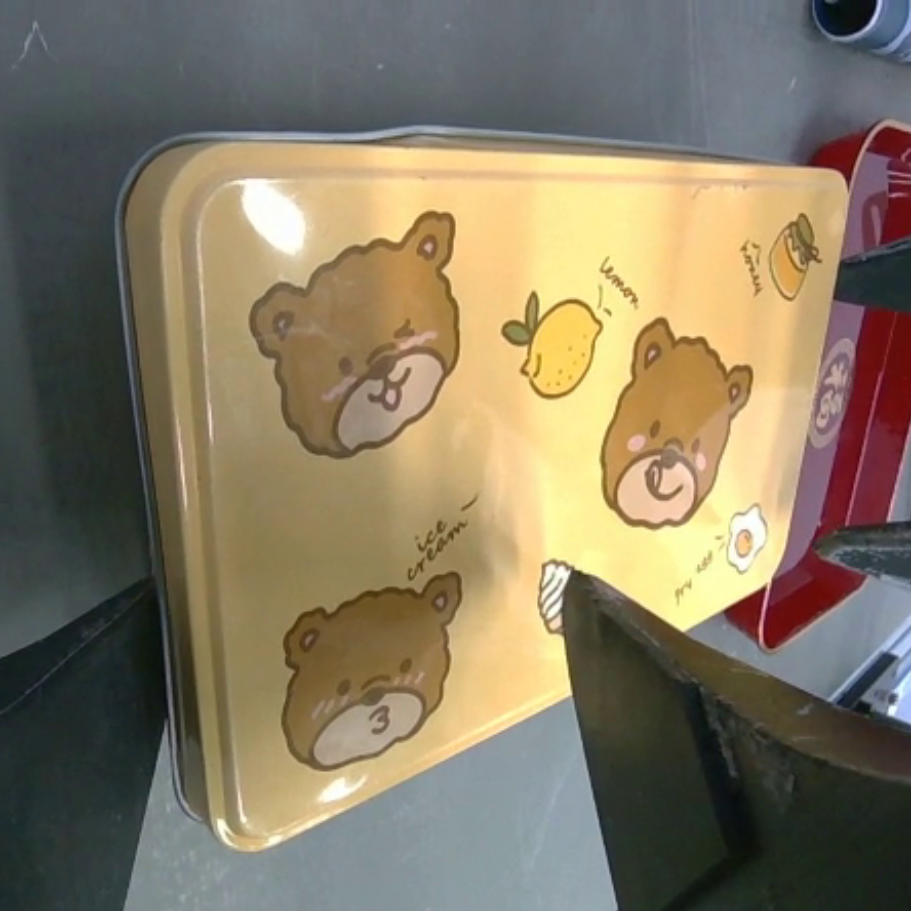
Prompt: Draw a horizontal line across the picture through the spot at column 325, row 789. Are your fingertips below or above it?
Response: above

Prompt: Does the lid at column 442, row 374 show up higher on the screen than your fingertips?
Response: yes

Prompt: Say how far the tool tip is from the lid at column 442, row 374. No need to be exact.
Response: 44 millimetres

